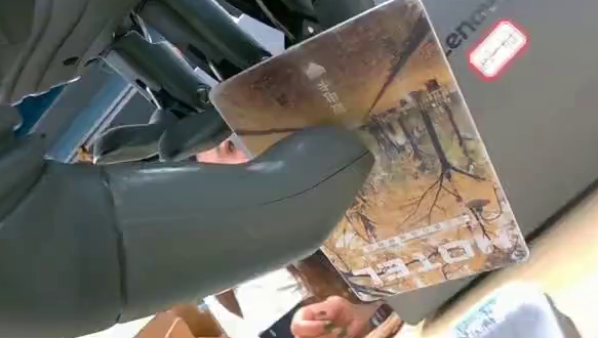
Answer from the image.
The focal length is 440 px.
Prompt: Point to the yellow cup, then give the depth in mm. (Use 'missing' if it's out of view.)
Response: missing

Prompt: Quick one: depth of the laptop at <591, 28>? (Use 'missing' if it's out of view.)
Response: 273 mm.

